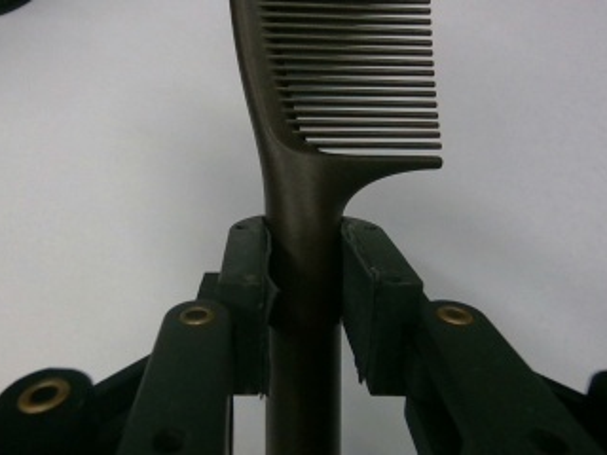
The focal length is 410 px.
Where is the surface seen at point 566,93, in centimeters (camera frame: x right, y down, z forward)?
(12.7, -6.5, 21.0)

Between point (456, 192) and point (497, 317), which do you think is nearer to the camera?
point (497, 317)

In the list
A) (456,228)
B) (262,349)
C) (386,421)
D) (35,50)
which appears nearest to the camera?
(262,349)

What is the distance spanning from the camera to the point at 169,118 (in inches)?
7.91

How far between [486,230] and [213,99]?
0.465ft

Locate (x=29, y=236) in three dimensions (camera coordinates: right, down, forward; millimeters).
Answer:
(-124, 4, 175)

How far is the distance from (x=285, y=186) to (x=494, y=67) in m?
0.177

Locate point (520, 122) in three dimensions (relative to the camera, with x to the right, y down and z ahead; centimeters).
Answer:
(10.2, -5.0, 20.3)

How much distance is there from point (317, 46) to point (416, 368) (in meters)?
0.069

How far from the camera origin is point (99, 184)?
18.6 centimetres

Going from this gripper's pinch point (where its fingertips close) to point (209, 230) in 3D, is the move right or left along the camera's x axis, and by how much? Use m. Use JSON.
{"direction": "left", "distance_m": 0.041}

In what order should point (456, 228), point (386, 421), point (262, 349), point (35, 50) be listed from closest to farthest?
point (262, 349) < point (386, 421) < point (456, 228) < point (35, 50)

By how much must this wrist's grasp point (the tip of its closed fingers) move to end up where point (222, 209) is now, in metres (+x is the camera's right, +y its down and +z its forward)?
(-0.035, -0.014, 0.070)

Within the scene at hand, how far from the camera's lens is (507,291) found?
0.172 meters

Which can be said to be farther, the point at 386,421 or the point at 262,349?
the point at 386,421

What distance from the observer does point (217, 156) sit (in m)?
0.193

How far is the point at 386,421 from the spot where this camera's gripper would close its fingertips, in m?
0.081

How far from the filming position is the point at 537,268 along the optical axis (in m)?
0.176

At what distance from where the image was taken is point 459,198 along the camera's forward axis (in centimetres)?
18.7

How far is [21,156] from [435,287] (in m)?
0.202

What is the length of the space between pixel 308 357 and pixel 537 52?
0.699 ft

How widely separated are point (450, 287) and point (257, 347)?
0.394ft

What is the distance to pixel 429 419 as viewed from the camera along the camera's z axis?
0.065m

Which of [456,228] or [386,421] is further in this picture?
[456,228]

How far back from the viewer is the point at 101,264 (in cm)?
17.1

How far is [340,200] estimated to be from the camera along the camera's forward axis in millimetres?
90

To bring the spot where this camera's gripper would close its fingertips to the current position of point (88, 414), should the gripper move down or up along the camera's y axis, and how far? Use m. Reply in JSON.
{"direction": "down", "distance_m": 0.020}
